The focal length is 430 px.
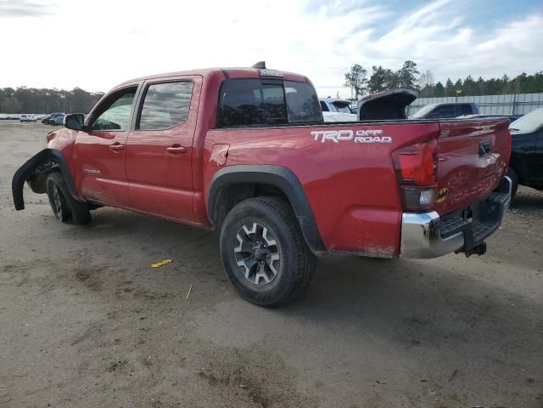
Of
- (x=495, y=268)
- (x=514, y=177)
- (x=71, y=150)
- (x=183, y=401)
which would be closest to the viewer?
(x=183, y=401)

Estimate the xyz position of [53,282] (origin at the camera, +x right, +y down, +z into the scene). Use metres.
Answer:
(-2.08, 0.75, 4.16)

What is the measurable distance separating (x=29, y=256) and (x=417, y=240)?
427 cm

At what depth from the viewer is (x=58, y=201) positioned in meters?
6.19

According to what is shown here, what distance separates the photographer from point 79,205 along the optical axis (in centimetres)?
596

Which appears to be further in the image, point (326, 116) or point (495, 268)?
point (326, 116)

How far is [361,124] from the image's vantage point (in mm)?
2830

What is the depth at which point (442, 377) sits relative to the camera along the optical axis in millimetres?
2658

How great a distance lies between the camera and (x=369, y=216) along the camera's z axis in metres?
2.87

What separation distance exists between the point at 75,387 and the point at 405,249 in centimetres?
217

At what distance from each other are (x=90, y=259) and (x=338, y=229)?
10.1 ft

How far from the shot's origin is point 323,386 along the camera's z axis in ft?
8.48

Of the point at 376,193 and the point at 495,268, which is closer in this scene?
the point at 376,193

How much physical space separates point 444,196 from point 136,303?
8.53 feet

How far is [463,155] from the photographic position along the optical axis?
9.88 feet

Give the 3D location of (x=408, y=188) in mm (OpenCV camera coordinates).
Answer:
(843, -97, 2676)

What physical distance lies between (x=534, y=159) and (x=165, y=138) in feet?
18.7

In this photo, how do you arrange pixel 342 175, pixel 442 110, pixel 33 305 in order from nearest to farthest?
pixel 342 175 → pixel 33 305 → pixel 442 110

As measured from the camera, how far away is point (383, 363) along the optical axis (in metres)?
2.82

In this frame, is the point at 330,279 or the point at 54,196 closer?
the point at 330,279

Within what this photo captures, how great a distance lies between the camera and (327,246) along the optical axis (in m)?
3.14

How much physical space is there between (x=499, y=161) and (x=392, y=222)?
1.53m

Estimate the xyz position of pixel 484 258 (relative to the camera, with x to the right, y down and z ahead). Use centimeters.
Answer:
(233, 60, 474)
